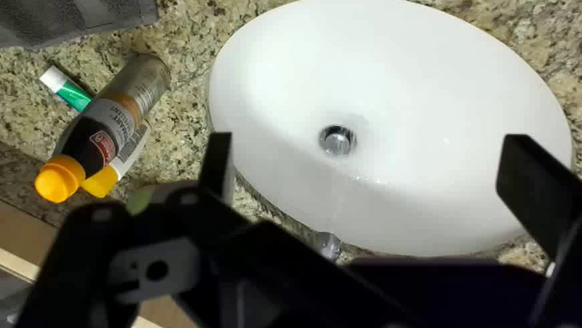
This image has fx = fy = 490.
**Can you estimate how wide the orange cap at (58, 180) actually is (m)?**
0.034

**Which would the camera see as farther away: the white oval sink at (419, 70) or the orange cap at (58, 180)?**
white oval sink

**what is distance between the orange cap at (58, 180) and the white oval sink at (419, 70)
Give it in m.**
0.354

